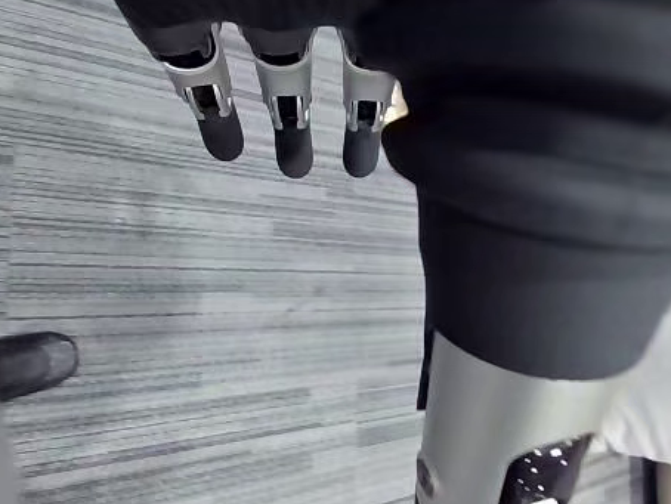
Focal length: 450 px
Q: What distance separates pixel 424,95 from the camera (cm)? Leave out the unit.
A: 6.2
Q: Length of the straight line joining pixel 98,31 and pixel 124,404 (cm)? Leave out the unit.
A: 47.5
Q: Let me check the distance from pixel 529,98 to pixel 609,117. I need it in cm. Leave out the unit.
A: 1.0
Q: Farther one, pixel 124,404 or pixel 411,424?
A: pixel 411,424
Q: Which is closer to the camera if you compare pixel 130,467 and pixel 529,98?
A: pixel 529,98
